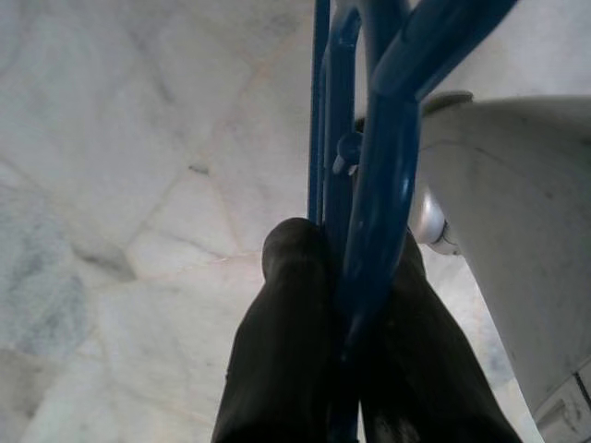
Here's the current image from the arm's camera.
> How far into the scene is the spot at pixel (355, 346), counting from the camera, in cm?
6.3 cm from the camera.
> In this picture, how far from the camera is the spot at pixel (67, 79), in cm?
Roughly 60.8 cm from the viewpoint.
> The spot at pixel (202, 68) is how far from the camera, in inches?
23.1 in, roughly.
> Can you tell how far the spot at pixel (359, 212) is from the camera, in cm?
Roughly 6.1 cm.
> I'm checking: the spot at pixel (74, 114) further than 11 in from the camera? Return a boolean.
True
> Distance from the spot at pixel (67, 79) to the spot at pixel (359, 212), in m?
Roughly 0.714 m in a straight line.
